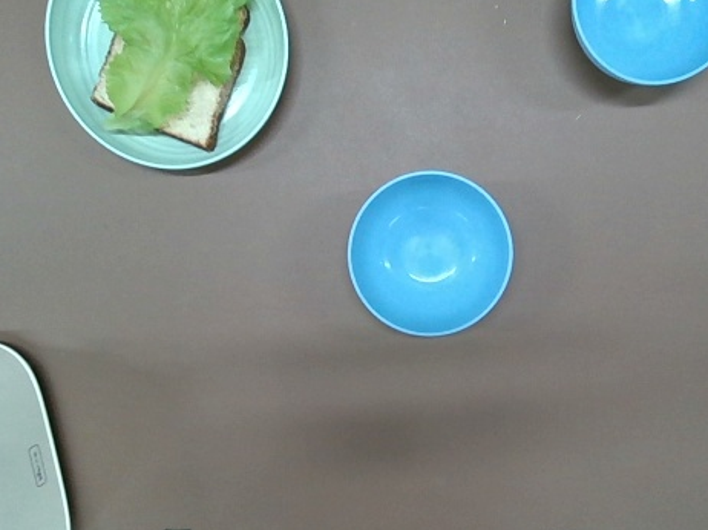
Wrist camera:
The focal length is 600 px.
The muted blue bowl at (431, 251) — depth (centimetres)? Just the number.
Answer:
52.4
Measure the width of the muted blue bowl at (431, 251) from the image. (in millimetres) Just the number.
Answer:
139
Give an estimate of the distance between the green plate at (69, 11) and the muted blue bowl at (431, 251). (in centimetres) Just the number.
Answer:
36.4
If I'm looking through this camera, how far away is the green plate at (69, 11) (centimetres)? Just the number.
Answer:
49.2
